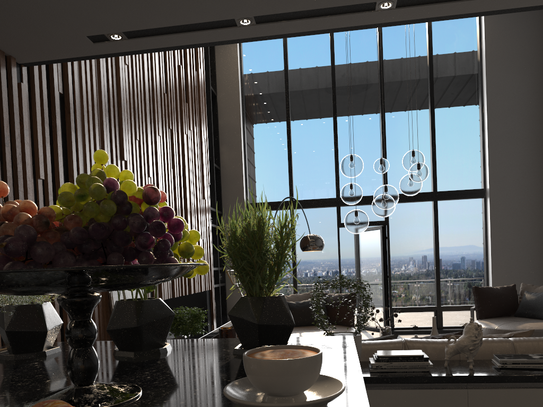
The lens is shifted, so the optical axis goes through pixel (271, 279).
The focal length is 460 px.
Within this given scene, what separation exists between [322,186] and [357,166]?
3.97 meters

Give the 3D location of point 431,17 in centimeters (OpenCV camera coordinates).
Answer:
(87, -143, 254)

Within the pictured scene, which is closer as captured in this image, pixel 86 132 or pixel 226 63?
pixel 86 132

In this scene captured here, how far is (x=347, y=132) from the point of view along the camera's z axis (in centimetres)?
853

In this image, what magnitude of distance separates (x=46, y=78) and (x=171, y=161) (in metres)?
2.37

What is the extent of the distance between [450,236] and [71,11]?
7380 millimetres

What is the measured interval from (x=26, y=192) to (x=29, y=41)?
33.6 inches

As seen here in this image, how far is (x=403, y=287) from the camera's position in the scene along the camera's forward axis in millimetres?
8491

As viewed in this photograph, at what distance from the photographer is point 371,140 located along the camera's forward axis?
8.48 metres

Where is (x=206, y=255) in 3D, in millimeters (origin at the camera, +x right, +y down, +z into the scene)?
(-962, -343, 6815)

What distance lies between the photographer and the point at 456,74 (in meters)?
8.24

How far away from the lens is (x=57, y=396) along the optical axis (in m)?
0.64

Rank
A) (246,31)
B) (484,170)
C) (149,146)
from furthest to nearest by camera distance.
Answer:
1. (484,170)
2. (149,146)
3. (246,31)

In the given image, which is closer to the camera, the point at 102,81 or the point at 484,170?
the point at 102,81

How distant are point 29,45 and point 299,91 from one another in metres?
6.62

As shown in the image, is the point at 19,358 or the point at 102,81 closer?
the point at 19,358

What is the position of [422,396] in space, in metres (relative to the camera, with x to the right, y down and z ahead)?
(0.82, 0.64, 2.51)

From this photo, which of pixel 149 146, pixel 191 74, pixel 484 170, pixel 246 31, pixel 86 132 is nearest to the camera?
pixel 246 31

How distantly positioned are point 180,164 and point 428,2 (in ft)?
12.8

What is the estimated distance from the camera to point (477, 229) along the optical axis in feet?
27.2

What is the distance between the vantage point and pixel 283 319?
94 centimetres

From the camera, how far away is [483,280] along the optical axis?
8.30 meters

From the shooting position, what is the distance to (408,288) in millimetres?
8480
